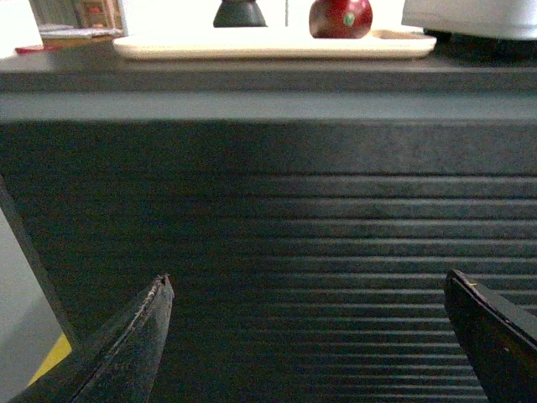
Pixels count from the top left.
how far left-right is the dark red mango located at (339, 18) relative to the hand
Give it in meters. Just the number. Use signs: + is right.

0.065

What up/down adjustment of the end effector, in its own frame, centers it on the dark red mango located at (339, 18), in meters? Just the number. Count up as positive.

0.063

How far forward of the tool tip is the dark red mango located at (339, 18), along the tool axis, in meters? Just the number.

0.365

